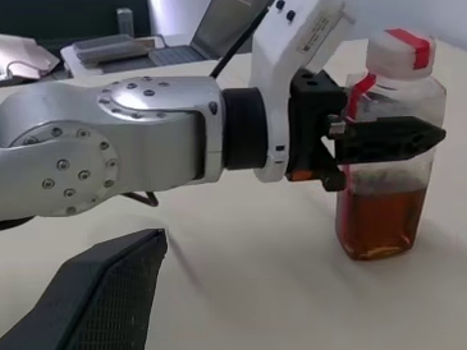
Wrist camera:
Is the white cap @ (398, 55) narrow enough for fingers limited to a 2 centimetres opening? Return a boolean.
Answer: False
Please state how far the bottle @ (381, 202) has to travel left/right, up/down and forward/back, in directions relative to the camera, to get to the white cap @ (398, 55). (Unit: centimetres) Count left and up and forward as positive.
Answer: -0.2, +9.0, -4.4
